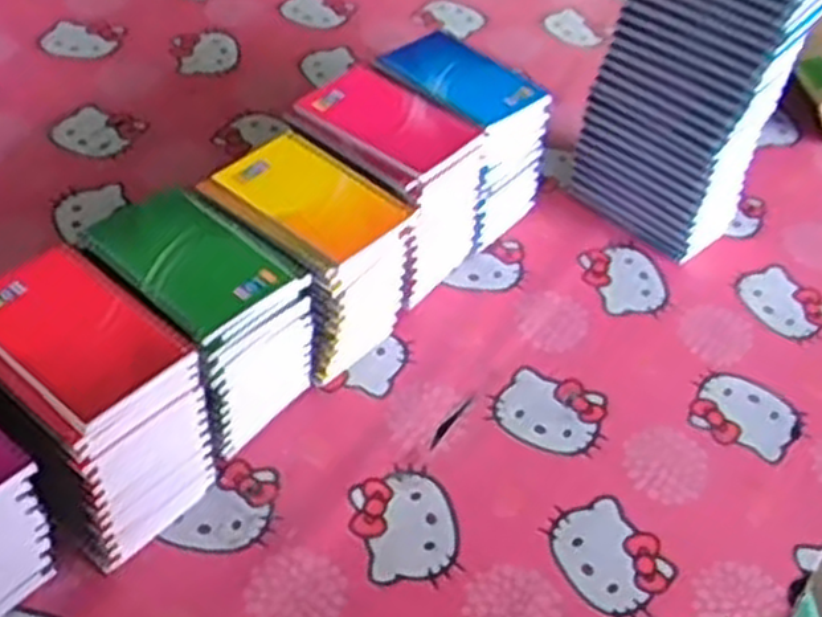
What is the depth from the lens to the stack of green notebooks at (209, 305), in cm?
72.8
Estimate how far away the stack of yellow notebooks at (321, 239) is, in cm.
79.4
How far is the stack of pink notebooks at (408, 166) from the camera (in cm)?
85.3
